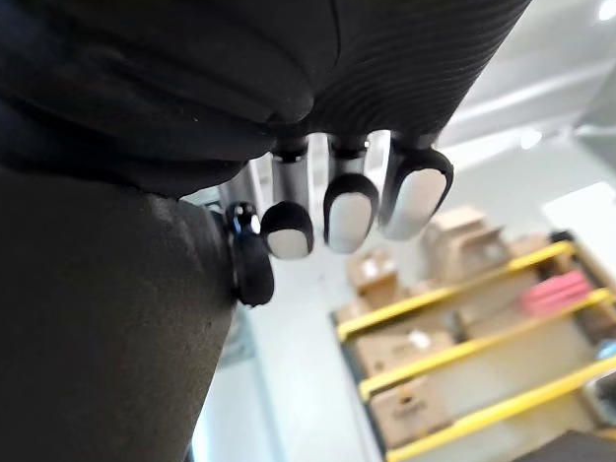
Say whether the spot at pixel (351, 137) is located less than 20 cm from the camera that shot this. Yes.
Find the distance between the spot at pixel (229, 161) and the camera. In camera coordinates, the spot at pixel (229, 161) has a depth of 6.9 cm.
Say whether the spot at pixel (348, 55) sits closer to the lens than the spot at pixel (249, 210) does. Yes.
What distance separates the spot at pixel (483, 55) from the camera? As far as I can tell, the spot at pixel (483, 55) is 6.8 cm from the camera.
Depth reading at the spot at pixel (468, 14)? The spot at pixel (468, 14) is at a depth of 5.7 cm.
The spot at pixel (165, 360) — depth? In this image, the depth of the spot at pixel (165, 360) is roughly 6.4 cm.
How far are the spot at pixel (249, 210) and the spot at pixel (229, 161) from each other? A string stretched from the spot at pixel (249, 210) to the spot at pixel (229, 161) would measure 4.5 cm.
